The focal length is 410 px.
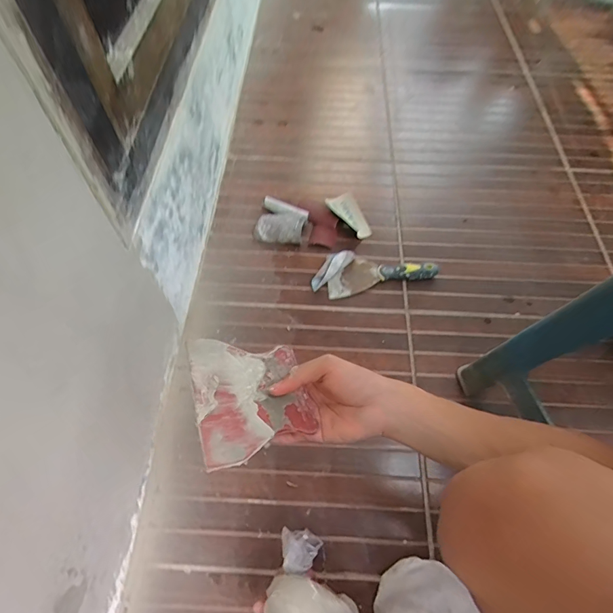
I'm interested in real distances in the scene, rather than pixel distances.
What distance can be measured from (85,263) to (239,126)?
715 millimetres

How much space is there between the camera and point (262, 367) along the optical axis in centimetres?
40.0

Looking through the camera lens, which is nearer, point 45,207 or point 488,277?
point 45,207

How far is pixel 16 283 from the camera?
0.309m

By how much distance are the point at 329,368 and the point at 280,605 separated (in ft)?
0.660

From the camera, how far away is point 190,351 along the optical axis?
0.385 metres

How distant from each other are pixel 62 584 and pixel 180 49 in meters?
0.710

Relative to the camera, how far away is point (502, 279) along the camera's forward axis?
76.4 cm

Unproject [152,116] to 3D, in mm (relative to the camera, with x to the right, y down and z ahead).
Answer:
(-206, -253, 546)

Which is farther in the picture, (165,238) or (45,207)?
(165,238)

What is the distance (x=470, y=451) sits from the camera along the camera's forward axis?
35.6 centimetres

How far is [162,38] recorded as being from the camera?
56.1cm

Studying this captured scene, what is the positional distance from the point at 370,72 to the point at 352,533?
1.179m

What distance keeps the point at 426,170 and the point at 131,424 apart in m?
0.782

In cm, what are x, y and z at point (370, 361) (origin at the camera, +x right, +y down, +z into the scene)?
(10.6, 9.1, 67.4)

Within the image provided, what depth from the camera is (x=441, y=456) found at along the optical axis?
14.42 inches

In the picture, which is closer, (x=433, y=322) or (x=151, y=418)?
(x=151, y=418)

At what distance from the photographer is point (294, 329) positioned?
0.704 meters

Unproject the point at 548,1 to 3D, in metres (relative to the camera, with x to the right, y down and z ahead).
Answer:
(0.834, -1.054, 1.409)

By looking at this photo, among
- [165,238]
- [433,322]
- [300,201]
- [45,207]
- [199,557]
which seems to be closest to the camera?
[45,207]

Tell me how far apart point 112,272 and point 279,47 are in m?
1.005

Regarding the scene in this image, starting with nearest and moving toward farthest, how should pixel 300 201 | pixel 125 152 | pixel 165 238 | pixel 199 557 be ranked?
pixel 125 152
pixel 199 557
pixel 165 238
pixel 300 201

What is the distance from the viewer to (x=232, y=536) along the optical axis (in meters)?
0.538
